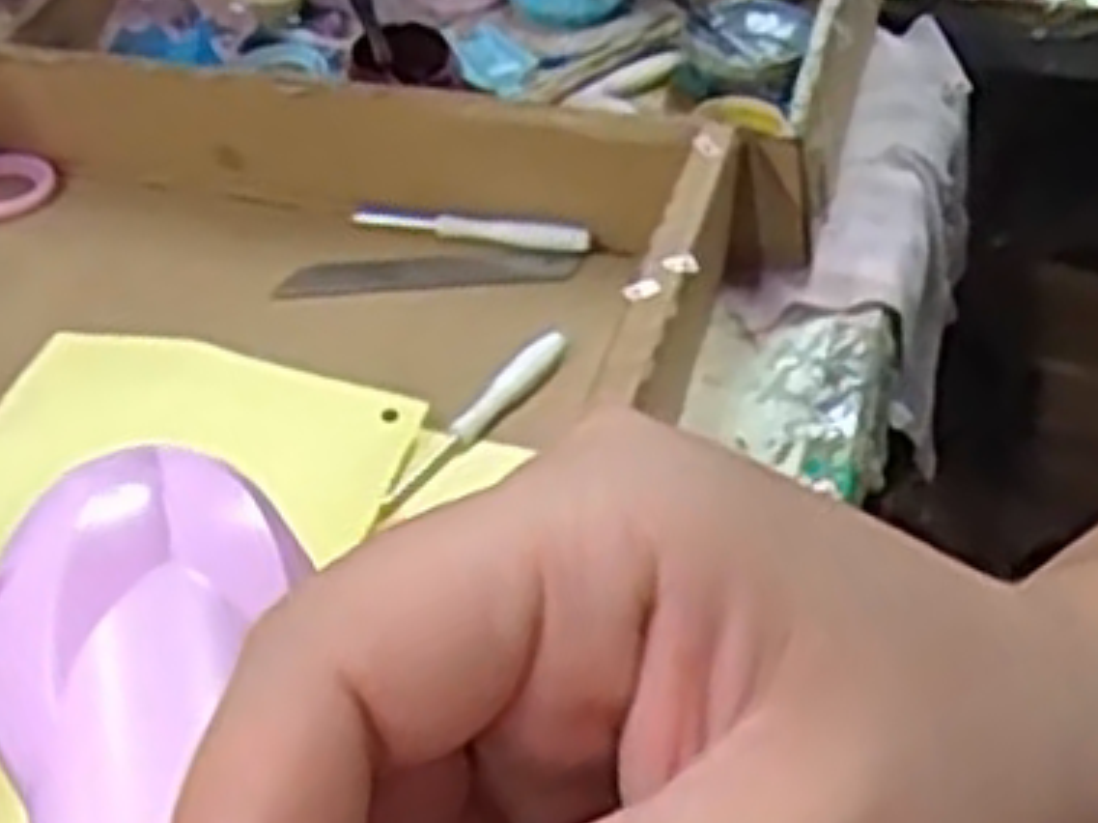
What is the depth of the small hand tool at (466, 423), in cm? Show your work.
Edges: (563, 335), (376, 522)
Physical size across the view ≈ 7.5 cm
Size in pixels = √((563 - 376)² + (522 - 335)²) = 264 px
Focal length ≈ 1710 px
Distance = focal length × physical size / size in pixels = 1710 × 7.5 / 264 = 48.6 cm
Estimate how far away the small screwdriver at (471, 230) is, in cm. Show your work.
Edges: (352, 223), (593, 242)
Physical size across the view ≈ 8.1 cm
Size in pixels = √((593 - 352)² + (242 - 223)²) = 242 px
Distance = focal length × physical size / size in pixels = 1710 × 8.1 / 242 = 57.2 cm
